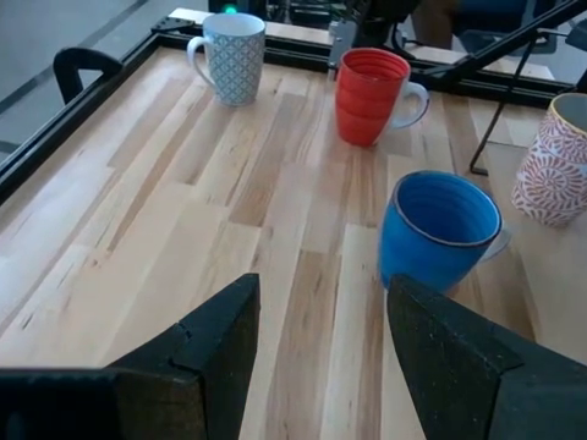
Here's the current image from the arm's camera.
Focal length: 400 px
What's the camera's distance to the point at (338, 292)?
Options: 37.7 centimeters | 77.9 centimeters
37.7 centimeters
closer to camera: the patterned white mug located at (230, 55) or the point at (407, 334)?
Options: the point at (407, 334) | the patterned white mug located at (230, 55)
the point at (407, 334)
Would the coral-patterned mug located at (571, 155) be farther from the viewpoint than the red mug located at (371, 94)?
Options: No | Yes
No
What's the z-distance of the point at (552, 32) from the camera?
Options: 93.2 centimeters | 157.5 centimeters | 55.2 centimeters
55.2 centimeters
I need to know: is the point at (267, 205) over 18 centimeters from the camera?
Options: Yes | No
Yes
